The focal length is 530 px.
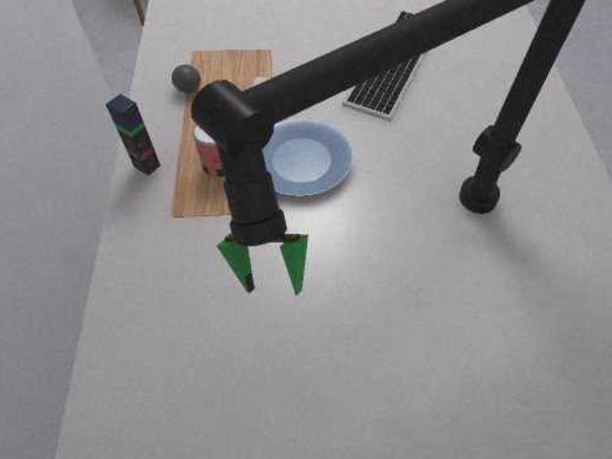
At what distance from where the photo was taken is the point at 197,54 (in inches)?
56.16

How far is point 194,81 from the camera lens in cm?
130.4

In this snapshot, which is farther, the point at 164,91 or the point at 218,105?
the point at 164,91

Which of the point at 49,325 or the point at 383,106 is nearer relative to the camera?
the point at 383,106

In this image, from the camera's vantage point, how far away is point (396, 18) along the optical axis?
1487 mm

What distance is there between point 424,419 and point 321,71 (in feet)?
1.986

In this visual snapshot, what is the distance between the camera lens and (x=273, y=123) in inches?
24.72

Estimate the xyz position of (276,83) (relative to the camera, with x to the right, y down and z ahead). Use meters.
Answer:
(-0.033, -0.169, 0.620)

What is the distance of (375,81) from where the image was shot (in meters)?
1.341

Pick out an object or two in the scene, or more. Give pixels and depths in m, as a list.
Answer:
- ball (185, 78): 1.294 m
- plate (306, 157): 1.216 m
- box (133, 133): 1.105 m

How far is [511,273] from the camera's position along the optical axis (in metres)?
1.040

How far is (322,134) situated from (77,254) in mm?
848

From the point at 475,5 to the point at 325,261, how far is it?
0.576 metres

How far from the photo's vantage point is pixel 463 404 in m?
0.907

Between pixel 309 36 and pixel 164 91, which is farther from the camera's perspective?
pixel 309 36

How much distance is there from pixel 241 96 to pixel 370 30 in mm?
991

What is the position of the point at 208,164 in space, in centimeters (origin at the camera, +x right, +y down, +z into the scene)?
(-20.3, -13.8, 116.2)

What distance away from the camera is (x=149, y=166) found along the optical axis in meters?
1.194
